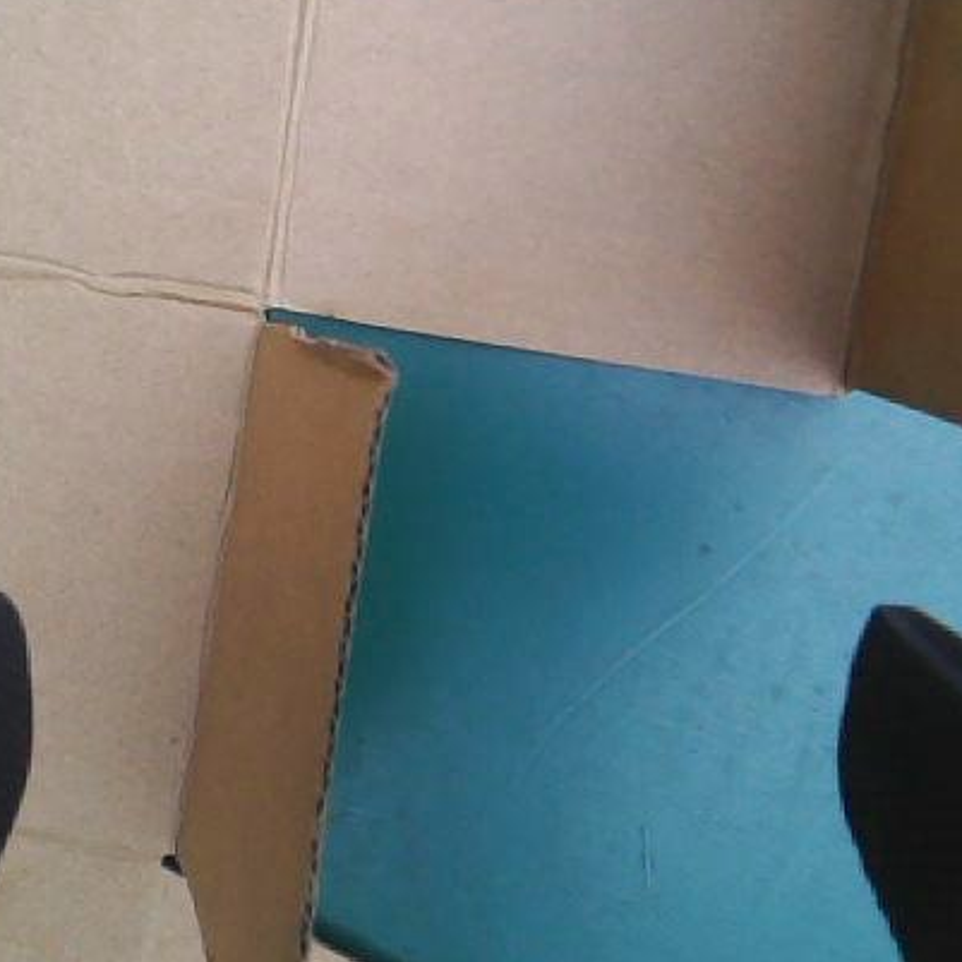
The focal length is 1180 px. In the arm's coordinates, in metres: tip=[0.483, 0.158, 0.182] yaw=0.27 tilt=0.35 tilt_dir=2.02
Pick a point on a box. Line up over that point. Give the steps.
Box: at (572, 89)
Spot straight below the gripper: (465, 541)
Error right in the image ~ 0.017 m
Error up in the image ~ 0.081 m
Image right, in the arm's axes = (cos(yaw), sin(yaw)) = (cos(0.27), sin(0.27)) = (0.964, 0.267)
Image up, in the arm's axes = (-sin(yaw), cos(yaw)) = (-0.267, 0.964)
Move = error right * image right + error up * image up = 0.017 * (0.964, 0.267) + 0.081 * (-0.267, 0.964) = (-0.005, 0.083) m
Target = tip + move = (0.483, 0.158) + (-0.005, 0.083) = (0.478, 0.241) m
Distance to move = sqrt((-0.005)**2 + 0.083**2) = 0.083 m
Lined up before the move (within 0.02 m)? 0.083 >= 0.02, so no
